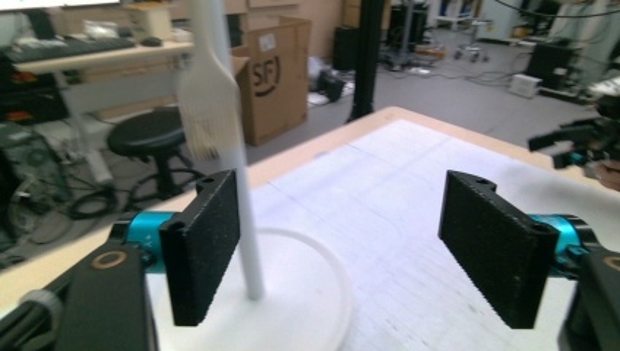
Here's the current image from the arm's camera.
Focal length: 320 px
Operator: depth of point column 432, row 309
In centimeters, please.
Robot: about 34.0 cm
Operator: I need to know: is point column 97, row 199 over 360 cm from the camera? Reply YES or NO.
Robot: NO
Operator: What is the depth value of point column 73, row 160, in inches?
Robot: about 70.6 in
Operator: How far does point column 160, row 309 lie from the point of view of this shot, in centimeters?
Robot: about 32.6 cm
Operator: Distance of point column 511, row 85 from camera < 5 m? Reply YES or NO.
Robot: YES
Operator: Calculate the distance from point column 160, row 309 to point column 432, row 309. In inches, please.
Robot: about 11.3 in
